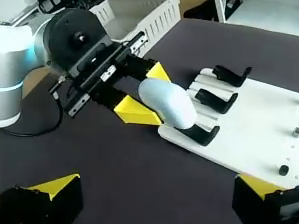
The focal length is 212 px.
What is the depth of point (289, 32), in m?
1.287
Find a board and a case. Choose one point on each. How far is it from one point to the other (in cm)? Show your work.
Board: pixel (256, 127), depth ≈ 28.4 cm
Case: pixel (168, 102), depth ≈ 16.6 cm
Offset in the image plane ≈ 13.5 cm
Depth offset = 28.4 - 16.6 = 11.8 cm
Distance = sqrt(offset in the image plane^2 + depth offset^2) = sqrt(13.5^2 + 11.8^2) = 17.9 cm
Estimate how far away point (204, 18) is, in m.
1.703
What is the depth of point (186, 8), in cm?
231.8
